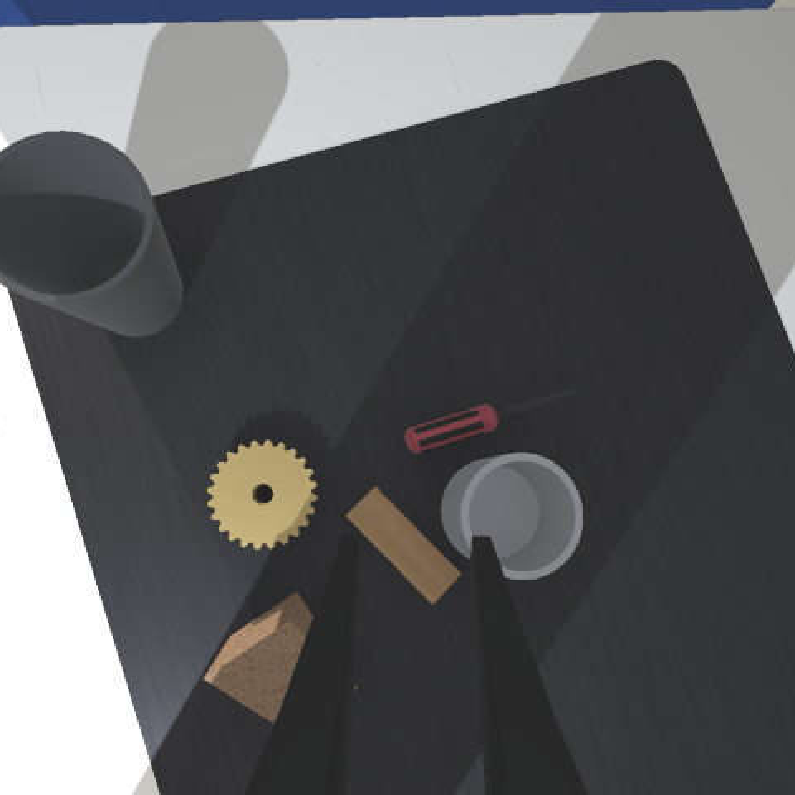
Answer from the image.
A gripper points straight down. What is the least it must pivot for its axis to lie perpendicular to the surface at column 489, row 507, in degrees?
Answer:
around 0 deg
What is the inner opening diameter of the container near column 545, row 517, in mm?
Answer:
around 52 mm
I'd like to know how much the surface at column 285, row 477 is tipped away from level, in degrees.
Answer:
around 0 deg
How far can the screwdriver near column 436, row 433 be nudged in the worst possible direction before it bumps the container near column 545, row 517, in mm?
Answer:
around 13 mm
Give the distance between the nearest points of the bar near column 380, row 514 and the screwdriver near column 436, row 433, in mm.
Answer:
around 27 mm
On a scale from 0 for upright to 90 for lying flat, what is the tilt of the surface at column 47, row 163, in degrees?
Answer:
around 5 deg
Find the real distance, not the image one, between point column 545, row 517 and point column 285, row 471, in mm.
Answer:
around 142 mm
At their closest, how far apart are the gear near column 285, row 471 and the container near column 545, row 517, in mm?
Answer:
around 69 mm
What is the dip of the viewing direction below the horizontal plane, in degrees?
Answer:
around 81 deg
